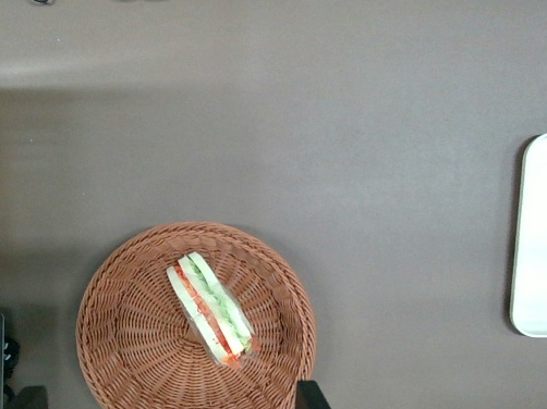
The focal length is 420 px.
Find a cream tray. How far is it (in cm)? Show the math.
Location: (546, 232)
Edge pixels: (542, 135), (542, 337)
Size in pixels = 337 − 135 = 202 px
Physical size ≈ 26.4 cm
Depth = focal length × physical size ÷ size in pixels = 420 × 26.4 ÷ 202 = 54.9 cm
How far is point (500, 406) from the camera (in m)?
0.577
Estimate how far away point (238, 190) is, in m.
0.547
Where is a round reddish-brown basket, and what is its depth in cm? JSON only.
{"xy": [130, 362], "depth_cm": 56.3}
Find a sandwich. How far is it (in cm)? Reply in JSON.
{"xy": [209, 308], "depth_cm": 47.4}
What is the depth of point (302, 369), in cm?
51.6
